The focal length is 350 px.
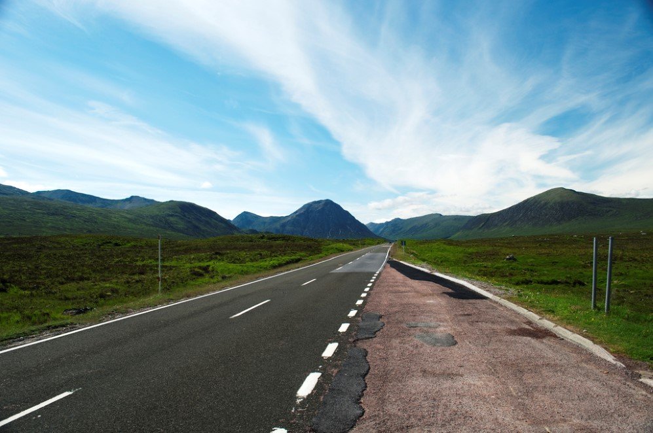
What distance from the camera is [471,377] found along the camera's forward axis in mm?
5199

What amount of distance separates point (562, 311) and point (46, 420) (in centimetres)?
1089

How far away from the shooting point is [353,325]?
8.71m

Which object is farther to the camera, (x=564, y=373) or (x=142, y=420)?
(x=564, y=373)

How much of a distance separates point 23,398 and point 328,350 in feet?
15.1

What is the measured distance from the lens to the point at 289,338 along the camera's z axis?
301 inches

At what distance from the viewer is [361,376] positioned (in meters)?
5.30

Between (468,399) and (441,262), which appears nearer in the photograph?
(468,399)

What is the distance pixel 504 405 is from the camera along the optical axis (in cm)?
429

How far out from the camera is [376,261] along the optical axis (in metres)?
35.2

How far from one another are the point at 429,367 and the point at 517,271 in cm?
2940

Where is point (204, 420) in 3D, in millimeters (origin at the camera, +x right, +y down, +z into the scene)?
(-1441, 2401, 4117)

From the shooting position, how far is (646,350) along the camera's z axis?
604 cm

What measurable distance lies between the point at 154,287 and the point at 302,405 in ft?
66.5

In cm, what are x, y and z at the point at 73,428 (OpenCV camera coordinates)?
(-290, 243, 402)

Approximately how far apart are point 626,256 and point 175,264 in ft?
169

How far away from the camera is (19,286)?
2158cm

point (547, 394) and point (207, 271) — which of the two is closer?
point (547, 394)

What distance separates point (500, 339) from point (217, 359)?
5.59m

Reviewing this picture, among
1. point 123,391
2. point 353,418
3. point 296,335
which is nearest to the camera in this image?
point 353,418

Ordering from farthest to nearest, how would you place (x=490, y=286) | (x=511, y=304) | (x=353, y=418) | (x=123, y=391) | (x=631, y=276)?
1. (x=631, y=276)
2. (x=490, y=286)
3. (x=511, y=304)
4. (x=123, y=391)
5. (x=353, y=418)

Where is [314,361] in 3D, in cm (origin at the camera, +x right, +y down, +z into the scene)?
(-22, 252, 608)

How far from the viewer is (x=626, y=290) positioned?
21031 mm
